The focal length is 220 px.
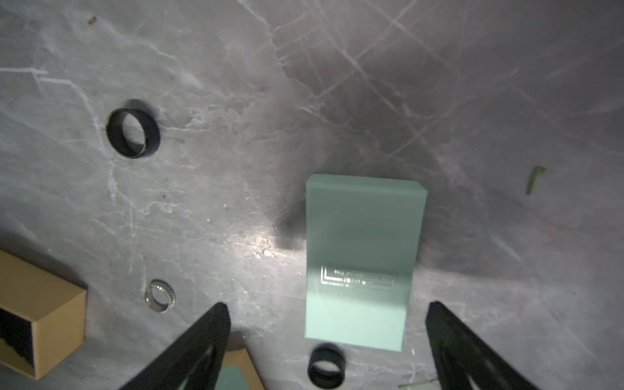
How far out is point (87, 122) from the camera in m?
0.12

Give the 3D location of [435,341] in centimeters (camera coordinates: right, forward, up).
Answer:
(4.7, 9.0, -5.8)

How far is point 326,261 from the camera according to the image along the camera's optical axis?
10.2 cm

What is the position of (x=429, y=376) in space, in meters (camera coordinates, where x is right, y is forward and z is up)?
(0.064, 0.130, -0.103)

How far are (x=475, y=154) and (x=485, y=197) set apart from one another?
0.02 metres

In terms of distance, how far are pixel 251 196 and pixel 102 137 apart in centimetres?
8.7

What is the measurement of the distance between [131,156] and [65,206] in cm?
6.6

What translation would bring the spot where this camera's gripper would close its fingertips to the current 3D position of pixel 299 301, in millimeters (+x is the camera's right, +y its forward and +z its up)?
(-14, 34, -10)

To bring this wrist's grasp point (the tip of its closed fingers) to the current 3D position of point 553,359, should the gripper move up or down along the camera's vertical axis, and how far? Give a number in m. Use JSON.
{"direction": "down", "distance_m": 0.034}

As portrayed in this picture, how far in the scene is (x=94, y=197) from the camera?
0.13 meters

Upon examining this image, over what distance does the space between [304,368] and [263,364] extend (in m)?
0.03

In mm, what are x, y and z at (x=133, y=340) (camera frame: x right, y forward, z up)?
(-132, 154, -98)

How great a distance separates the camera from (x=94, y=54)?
108mm

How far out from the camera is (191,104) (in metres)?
0.11

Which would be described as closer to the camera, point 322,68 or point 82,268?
point 322,68

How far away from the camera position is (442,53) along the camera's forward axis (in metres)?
0.09

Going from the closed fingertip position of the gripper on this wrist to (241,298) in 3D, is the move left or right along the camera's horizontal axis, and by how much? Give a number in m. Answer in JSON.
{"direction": "left", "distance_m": 0.049}

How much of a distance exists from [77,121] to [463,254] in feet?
0.70

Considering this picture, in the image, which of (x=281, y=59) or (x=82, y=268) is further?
(x=82, y=268)

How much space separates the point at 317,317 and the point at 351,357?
0.152 ft

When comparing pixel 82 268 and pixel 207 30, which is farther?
pixel 82 268

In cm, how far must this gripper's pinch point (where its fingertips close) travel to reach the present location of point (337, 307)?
1.6

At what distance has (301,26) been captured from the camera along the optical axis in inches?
3.70

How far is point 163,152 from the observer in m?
0.12

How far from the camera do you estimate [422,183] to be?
10.4 centimetres
